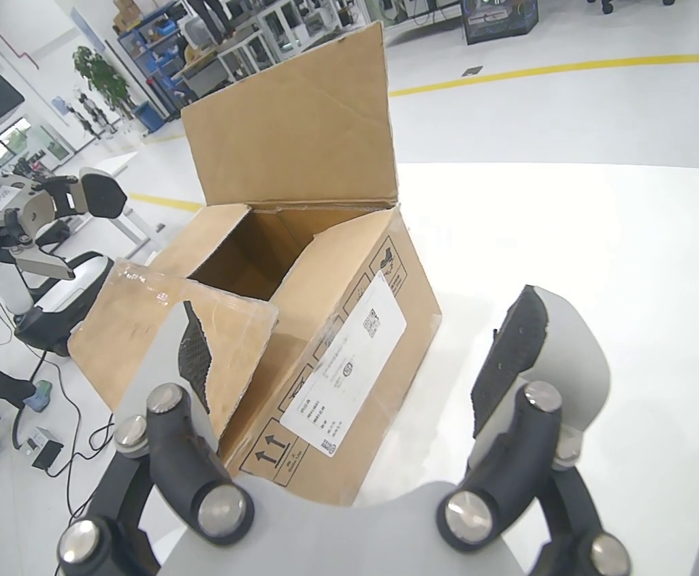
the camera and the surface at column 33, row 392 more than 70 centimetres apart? Yep
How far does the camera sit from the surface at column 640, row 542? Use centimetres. Roughly 18.9 centimetres
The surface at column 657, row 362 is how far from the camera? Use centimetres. Roughly 24.8 centimetres
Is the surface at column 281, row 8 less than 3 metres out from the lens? Nope
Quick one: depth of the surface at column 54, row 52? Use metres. Roughly 4.712 metres
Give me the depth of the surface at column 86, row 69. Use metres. Roughly 4.778 metres
